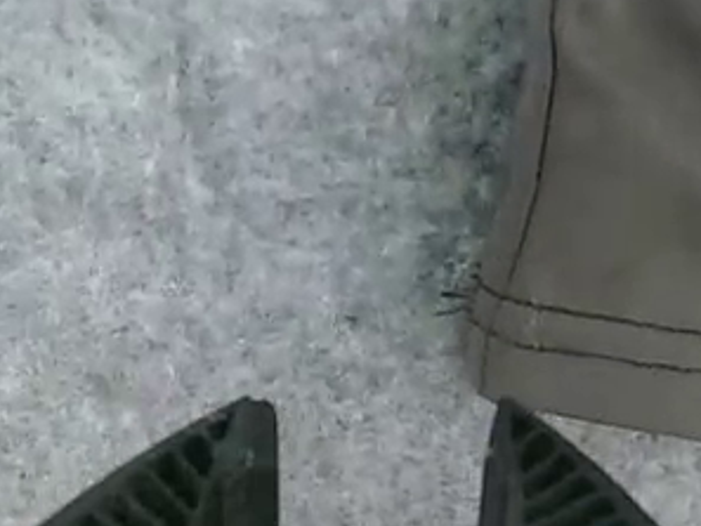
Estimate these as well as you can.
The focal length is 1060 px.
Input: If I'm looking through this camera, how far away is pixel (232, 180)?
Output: approximately 19.0 cm
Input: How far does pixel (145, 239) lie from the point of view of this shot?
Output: approximately 19.1 cm
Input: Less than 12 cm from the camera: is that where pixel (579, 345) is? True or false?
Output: false
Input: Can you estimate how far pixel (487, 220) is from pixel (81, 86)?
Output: approximately 7.6 cm
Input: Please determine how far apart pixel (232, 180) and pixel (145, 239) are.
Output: approximately 1.9 cm
